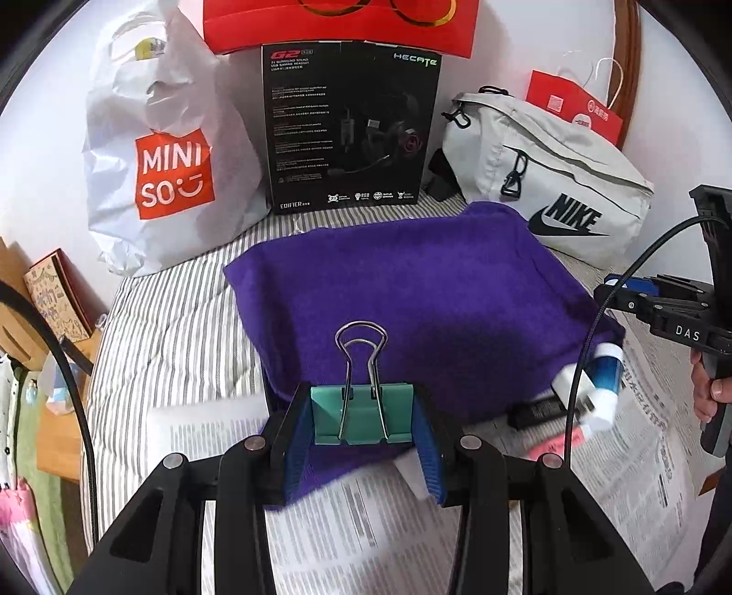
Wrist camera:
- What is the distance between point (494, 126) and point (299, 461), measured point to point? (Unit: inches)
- ~15.7 inches
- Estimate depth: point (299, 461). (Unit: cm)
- It's roughly 8.0 centimeters from the lens.
